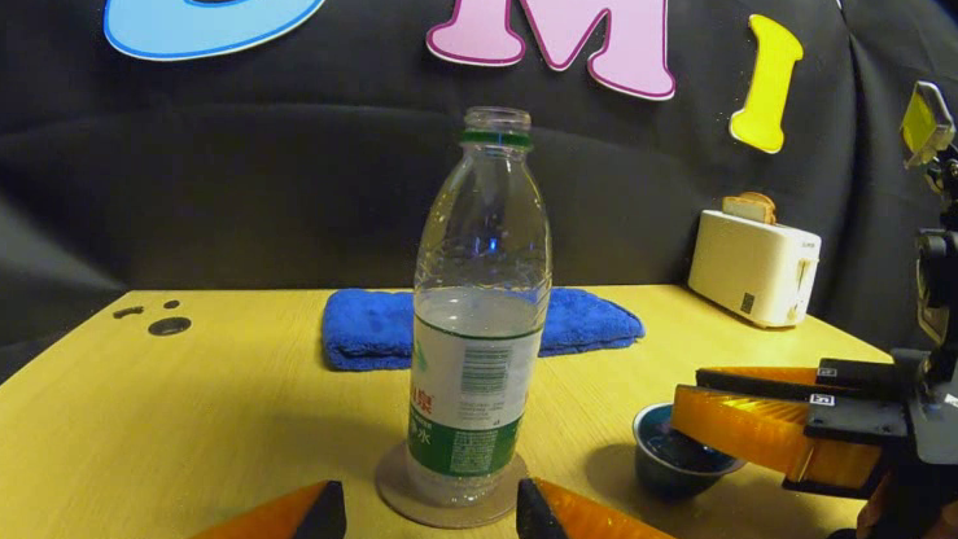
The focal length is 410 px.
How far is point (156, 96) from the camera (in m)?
0.34
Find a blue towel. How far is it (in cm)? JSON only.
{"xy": [591, 323], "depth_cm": 43.1}
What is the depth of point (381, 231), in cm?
48.7
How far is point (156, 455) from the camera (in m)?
0.23
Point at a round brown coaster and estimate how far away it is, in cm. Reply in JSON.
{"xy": [447, 517], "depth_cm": 20.3}
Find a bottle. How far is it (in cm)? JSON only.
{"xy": [481, 258], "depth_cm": 15.7}
